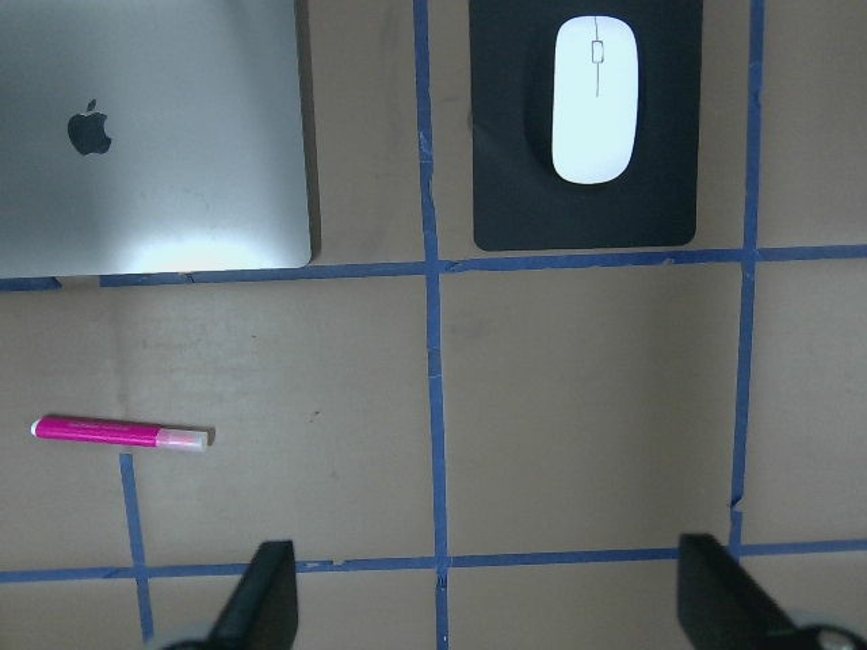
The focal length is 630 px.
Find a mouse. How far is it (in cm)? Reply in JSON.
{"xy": [594, 118], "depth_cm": 43.6}
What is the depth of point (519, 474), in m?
0.50
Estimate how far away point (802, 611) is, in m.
0.53
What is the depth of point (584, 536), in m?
0.51
